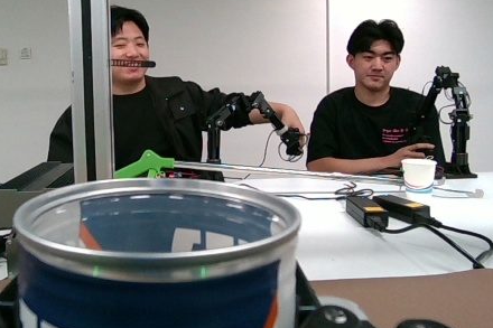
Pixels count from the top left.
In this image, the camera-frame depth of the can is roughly 9.1 cm.
